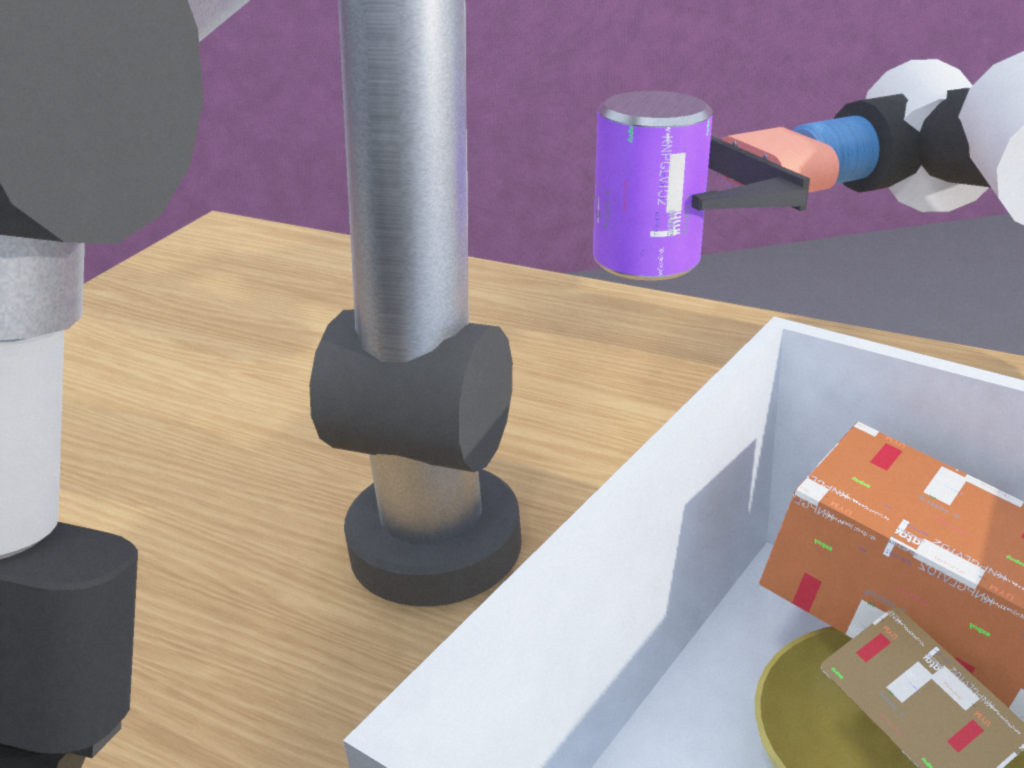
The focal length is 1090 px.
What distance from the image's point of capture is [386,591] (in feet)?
2.342

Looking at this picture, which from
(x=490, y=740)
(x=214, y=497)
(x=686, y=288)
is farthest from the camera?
(x=686, y=288)

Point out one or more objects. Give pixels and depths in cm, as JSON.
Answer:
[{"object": "can", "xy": [650, 183], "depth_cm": 69.8}]

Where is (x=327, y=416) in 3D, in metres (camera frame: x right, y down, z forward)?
(-0.113, 0.020, 0.668)

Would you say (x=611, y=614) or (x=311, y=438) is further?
(x=311, y=438)

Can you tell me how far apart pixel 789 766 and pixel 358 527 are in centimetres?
31.4

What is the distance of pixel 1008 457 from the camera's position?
606mm

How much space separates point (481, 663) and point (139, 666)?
1.049 ft

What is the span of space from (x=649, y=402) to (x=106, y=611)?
0.621m

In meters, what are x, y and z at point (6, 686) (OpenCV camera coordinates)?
(-0.152, 0.091, 0.328)

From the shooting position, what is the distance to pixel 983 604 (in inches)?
20.73

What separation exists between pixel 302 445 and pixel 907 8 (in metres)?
2.536

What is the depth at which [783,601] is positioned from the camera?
2.281ft

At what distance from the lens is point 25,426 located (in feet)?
1.050

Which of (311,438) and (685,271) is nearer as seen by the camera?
(685,271)

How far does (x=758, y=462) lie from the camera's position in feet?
2.247

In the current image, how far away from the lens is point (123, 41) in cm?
29.7

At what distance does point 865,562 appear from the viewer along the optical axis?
0.557 metres
